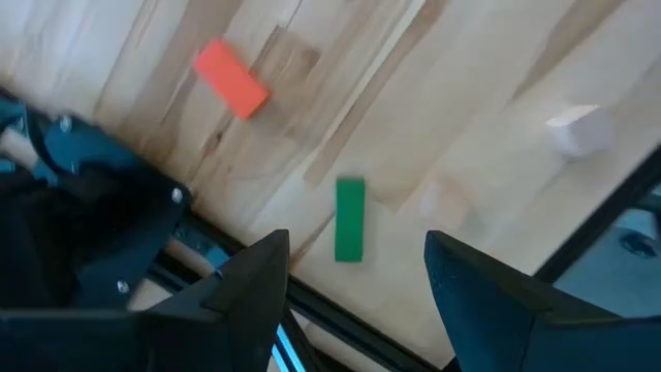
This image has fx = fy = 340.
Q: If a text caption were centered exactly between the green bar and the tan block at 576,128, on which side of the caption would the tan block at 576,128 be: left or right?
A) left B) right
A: B
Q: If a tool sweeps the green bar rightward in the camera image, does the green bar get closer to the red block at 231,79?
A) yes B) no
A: B
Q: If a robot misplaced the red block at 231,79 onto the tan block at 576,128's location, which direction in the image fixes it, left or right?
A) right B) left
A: B
